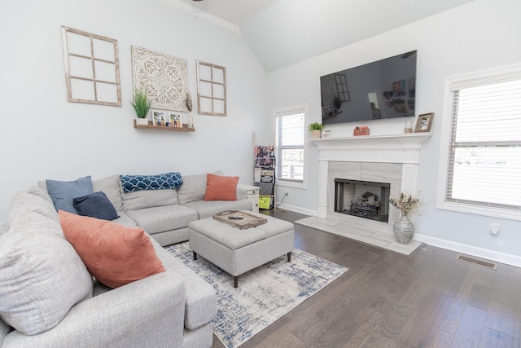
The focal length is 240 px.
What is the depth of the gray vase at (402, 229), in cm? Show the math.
Opposite edges: (404, 215), (404, 244)
Actual size ≈ 37.0 cm
Size in pixels = 244 − 215 = 29 px
Distance = focal length × actual size / size in pixels = 240 × 37.0 / 29 = 306.2 cm
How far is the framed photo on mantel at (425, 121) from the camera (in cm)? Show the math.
Opposite edges: (414, 132), (434, 113)
Actual size ≈ 35.5 cm
Size in pixels = √((434 − 414)² + (132 − 113)²) = 28 px
Distance = focal length × actual size / size in pixels = 240 × 35.5 / 28 = 304.3 cm
